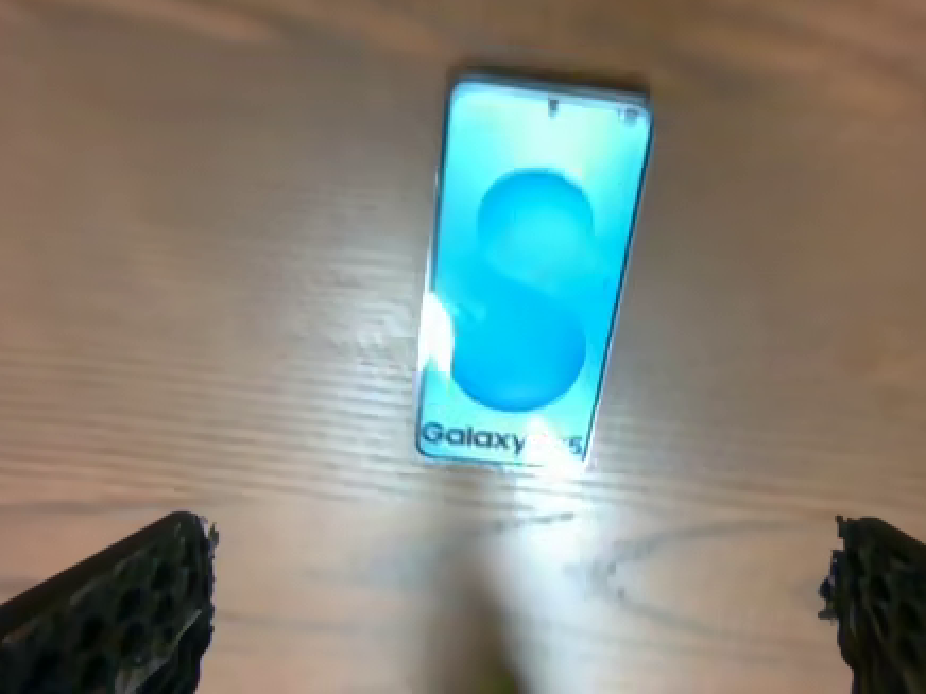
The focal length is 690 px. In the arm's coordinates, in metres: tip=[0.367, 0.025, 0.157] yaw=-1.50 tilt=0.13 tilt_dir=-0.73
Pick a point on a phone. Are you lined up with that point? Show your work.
Phone: pixel (544, 139)
Going straight down, the gripper lands at: (477, 250)
Error right in the image ≈ 0.023 m
Error up in the image ≈ 0.037 m
Image right, in the arm's axes = (cos(yaw), sin(yaw)) = (cos(-1.50), sin(-1.50)) = (0.071, -0.997)
Image up, in the arm's axes = (-sin(yaw), cos(yaw)) = (0.997, 0.071)
Move = error right × image right + error up × image up = 0.023 × (0.071, -0.997) + 0.037 × (0.997, 0.071) = (0.039, -0.020) m
New position = tip + move = (0.367, 0.025) + (0.039, -0.020) = (0.406, 0.005) m
Distance to move = √(0.039² + (-0.020)²) = 0.044 m
Lined up (within 0.02 m)? 0.044 ≥ 0.02, so no
